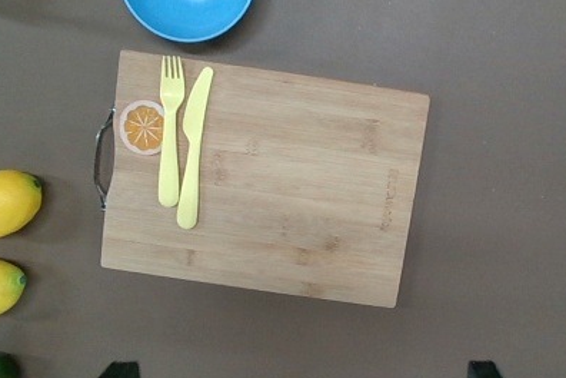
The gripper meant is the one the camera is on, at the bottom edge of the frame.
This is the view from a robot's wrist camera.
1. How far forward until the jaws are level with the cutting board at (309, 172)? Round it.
~43 cm
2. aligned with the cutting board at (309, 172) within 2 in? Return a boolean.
true
